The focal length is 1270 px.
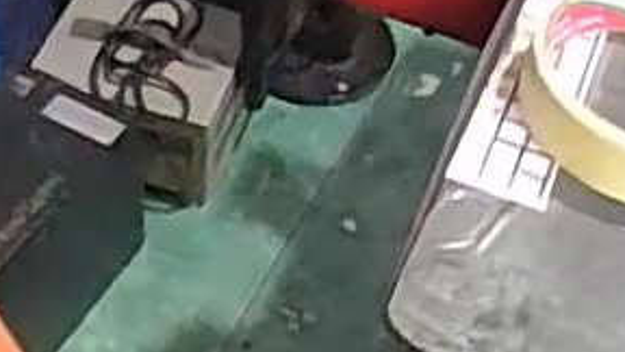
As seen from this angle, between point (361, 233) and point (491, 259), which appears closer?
point (491, 259)

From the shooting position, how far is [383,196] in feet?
5.070

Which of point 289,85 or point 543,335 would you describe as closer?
point 543,335

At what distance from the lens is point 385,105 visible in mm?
1648

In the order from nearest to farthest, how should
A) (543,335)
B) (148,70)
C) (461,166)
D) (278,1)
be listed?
(543,335)
(461,166)
(148,70)
(278,1)

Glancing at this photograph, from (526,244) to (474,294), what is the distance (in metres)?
0.025

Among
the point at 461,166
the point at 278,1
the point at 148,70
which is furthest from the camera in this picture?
the point at 278,1

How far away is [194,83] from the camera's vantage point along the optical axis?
4.667 ft

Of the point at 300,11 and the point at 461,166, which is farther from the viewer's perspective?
the point at 300,11

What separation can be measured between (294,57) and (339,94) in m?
0.085

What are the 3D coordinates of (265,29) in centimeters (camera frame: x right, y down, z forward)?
(-5.8, -18.3, 158.3)

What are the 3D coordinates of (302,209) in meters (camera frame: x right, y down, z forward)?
(-0.012, 0.040, 1.531)

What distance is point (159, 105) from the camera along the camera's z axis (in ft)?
4.667

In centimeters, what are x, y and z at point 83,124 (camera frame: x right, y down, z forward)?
(-23.1, -5.1, 128.2)

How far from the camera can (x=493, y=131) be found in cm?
41.6

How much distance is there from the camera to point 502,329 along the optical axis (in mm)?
362

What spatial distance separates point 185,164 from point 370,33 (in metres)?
0.361

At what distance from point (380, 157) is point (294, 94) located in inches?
5.52

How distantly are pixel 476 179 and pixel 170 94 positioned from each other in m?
1.050

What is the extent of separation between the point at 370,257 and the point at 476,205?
111.9cm

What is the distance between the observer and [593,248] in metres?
0.384

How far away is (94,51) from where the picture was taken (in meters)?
1.447

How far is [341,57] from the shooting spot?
1.638 meters
